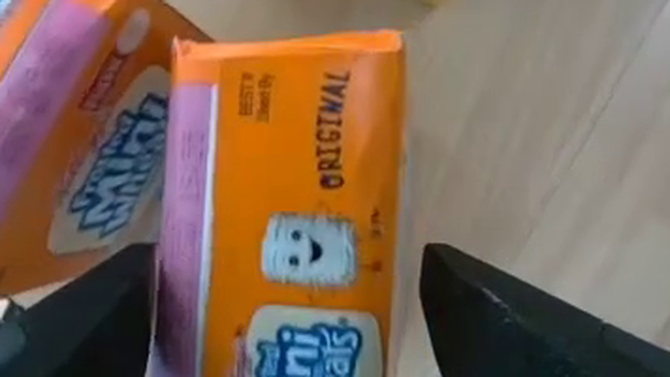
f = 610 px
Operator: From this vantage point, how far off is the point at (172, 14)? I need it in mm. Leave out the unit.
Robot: 125
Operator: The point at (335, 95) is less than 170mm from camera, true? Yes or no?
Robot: yes
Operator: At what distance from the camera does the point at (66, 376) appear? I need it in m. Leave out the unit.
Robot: 0.063
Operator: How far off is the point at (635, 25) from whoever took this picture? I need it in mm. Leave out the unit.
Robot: 209
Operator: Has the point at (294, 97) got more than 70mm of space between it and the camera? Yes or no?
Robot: yes
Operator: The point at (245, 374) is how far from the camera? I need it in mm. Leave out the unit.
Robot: 91
